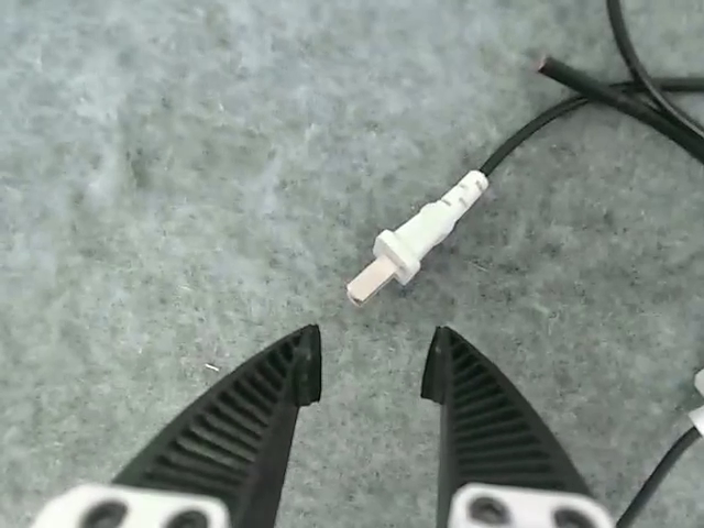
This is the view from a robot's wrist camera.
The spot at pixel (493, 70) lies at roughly 154 millimeters from the camera.
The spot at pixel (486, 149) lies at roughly 155 millimeters from the camera.
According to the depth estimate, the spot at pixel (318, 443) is 160 millimeters from the camera.
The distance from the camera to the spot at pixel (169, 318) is 158 millimeters.
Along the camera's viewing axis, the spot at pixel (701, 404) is 160 millimeters out.
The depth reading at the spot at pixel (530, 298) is 158 millimeters.
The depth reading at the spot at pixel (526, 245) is 157 millimeters.
